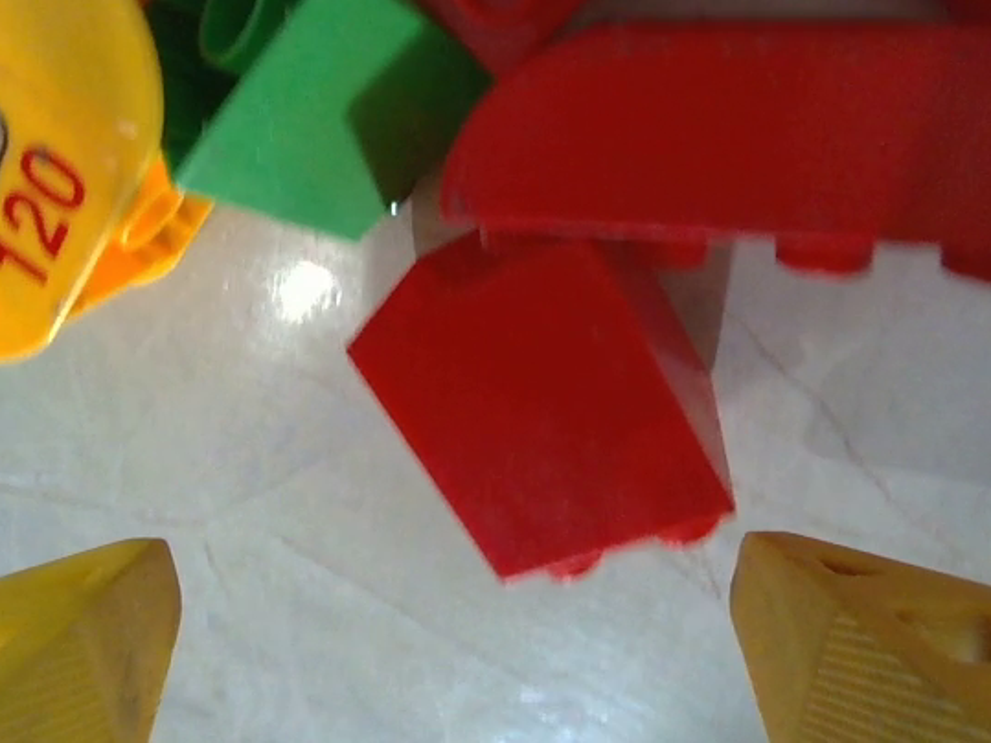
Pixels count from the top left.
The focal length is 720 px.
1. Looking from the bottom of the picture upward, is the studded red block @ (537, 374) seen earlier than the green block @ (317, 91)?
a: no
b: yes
b
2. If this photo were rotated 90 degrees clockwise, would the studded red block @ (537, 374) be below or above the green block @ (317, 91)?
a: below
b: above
a
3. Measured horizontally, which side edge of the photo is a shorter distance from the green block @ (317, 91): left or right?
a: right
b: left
b
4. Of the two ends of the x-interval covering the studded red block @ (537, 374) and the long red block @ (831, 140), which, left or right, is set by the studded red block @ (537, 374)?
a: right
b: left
b
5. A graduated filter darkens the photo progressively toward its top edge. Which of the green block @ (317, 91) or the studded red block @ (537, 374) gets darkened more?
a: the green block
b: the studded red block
a
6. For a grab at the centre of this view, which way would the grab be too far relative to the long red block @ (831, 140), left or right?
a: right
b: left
b
